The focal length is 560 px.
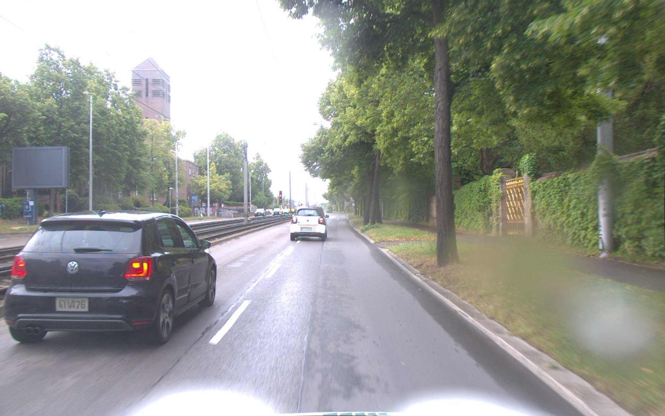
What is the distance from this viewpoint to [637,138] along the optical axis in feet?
55.7

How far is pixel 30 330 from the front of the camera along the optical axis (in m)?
4.85

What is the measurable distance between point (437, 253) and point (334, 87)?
3120cm

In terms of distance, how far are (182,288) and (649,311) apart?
567cm

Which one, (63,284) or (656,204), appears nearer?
(63,284)

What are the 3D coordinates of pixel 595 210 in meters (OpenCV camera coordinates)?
(7.34, 0.16, 15.95)

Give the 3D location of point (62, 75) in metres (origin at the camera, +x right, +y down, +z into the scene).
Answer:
(-23.32, -10.44, 47.39)

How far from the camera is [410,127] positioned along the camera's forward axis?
31.4 metres

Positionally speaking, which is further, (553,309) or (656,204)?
(656,204)

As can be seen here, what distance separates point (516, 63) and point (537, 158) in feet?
36.0

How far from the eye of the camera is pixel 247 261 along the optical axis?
15924mm

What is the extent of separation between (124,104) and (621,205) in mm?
54609

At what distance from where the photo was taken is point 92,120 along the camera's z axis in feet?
162

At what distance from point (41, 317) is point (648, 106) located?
18298 mm

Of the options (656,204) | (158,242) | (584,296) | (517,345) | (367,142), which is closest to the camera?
(158,242)

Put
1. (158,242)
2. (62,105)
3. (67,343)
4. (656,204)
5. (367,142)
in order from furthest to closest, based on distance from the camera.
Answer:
(62,105), (367,142), (656,204), (158,242), (67,343)

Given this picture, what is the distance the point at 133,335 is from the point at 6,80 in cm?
4245

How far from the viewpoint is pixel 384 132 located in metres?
30.6

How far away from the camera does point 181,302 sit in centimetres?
687

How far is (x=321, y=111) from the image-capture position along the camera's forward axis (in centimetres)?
4580

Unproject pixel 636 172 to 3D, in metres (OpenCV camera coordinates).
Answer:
(7.48, -0.76, 14.01)

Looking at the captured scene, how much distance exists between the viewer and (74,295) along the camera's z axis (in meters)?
4.95

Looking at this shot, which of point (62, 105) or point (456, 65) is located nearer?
point (456, 65)
